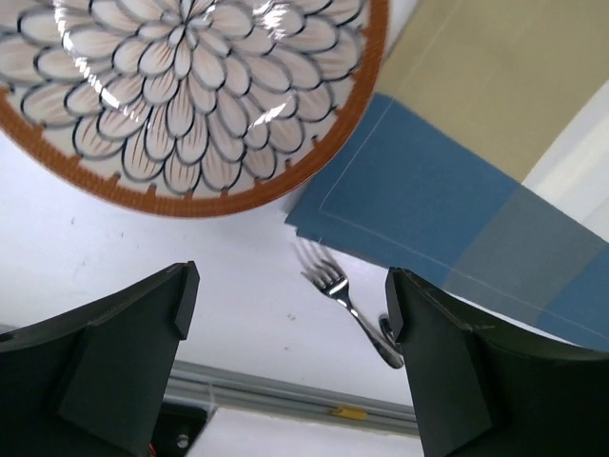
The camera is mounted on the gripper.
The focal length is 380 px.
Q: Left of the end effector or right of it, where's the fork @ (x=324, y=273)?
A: I'm going with right.
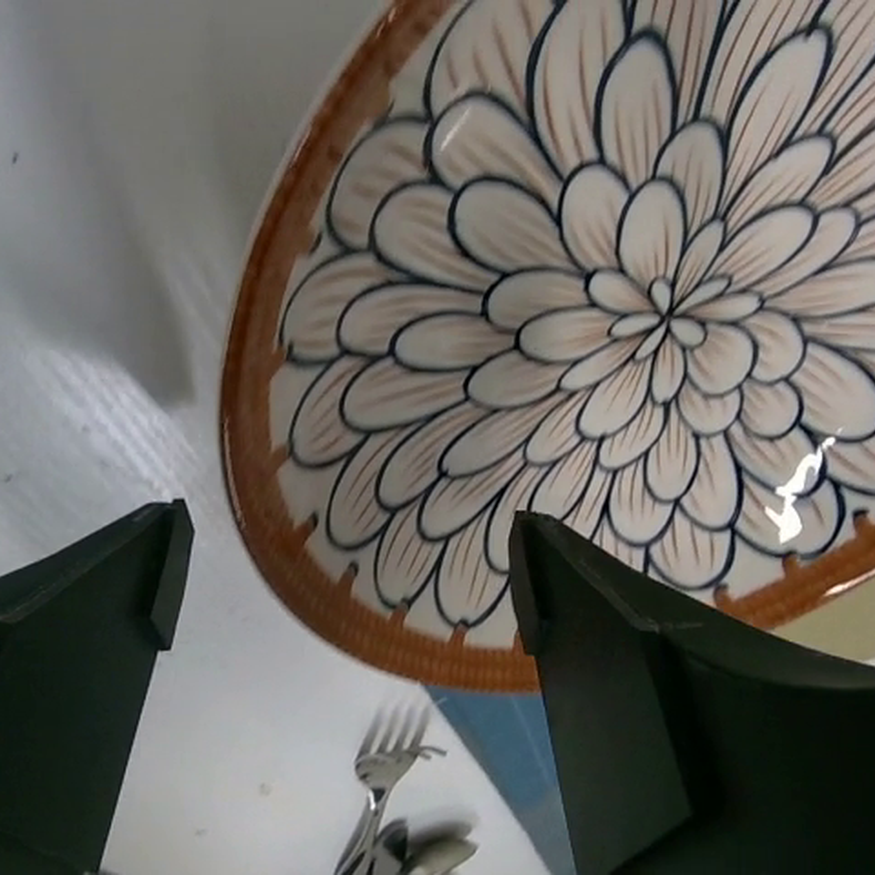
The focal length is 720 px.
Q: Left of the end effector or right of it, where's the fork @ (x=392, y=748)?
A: I'm going with right.
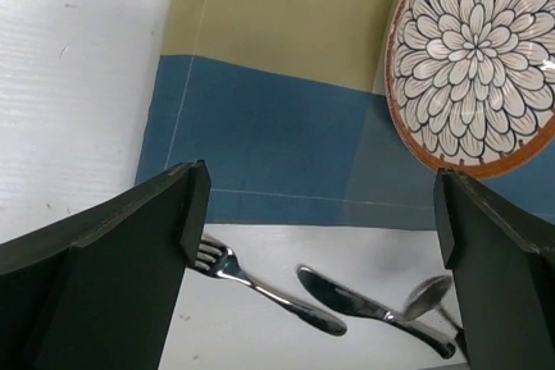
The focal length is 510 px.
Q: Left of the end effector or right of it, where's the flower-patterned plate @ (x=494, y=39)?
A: I'm going with right.
